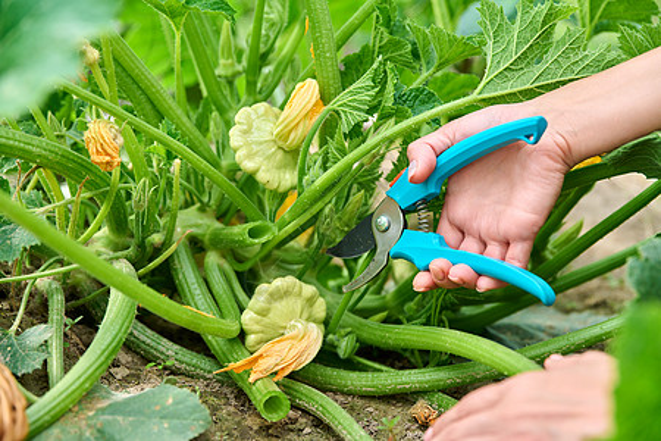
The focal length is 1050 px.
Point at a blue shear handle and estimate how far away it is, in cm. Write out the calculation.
Pixel: (478, 262)
Endpoints: (398, 240), (553, 290)
Span in pixels = sqrt((553 - 398)^2 + (290 - 240)^2) = 163 px
True span ≈ 11.8 cm
Depth = focal length * true span / span in pixels = 1050 * 11.8 / 163 = 76.0 cm
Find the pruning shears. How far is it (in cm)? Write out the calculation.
Pixel: (432, 243)
Endpoints: (344, 287), (544, 128)
Span in pixels = sqrt((544 - 344)^2 + (287 - 128)^2) = 256 px
True span ≈ 18.8 cm
Depth = focal length * true span / span in pixels = 1050 * 18.8 / 256 = 77.1 cm
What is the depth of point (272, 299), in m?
0.806
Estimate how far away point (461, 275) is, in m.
0.745
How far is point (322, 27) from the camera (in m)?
0.826
